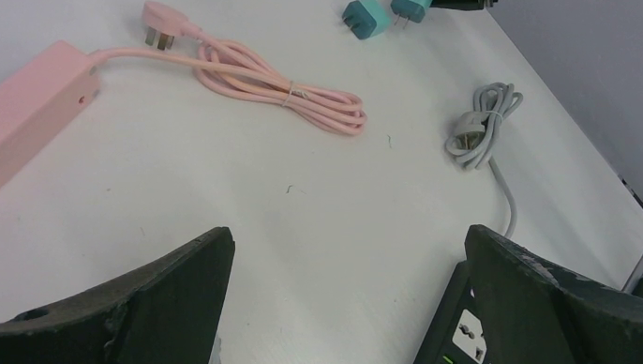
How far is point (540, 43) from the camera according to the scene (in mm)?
693

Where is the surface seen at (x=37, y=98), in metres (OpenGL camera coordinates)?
(-0.182, 0.054, -0.275)

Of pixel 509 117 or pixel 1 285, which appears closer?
pixel 1 285

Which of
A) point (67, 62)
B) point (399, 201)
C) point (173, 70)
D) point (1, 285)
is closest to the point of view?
point (1, 285)

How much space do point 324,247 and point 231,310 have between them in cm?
9.4

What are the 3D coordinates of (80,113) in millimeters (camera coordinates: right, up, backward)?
(-184, 52, -324)

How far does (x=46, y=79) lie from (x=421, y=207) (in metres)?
0.329

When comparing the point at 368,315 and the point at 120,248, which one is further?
the point at 368,315

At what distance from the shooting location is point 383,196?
403 mm

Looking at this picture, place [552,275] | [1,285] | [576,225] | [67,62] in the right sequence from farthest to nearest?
[576,225] > [67,62] > [1,285] > [552,275]

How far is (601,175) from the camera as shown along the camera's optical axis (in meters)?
0.580

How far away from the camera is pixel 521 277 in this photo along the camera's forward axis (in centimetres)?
9.7

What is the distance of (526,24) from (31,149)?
74.3 centimetres

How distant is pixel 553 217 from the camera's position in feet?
1.612

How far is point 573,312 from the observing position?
0.245 feet

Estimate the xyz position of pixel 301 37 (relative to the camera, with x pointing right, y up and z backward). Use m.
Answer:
(-0.022, 0.162, -0.457)

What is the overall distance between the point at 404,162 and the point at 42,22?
346 mm

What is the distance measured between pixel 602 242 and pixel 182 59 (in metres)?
0.549

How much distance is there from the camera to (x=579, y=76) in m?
0.663

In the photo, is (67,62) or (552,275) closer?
(552,275)

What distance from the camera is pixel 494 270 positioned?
116 millimetres

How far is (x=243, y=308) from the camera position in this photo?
1.005 ft

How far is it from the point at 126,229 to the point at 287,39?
259 millimetres
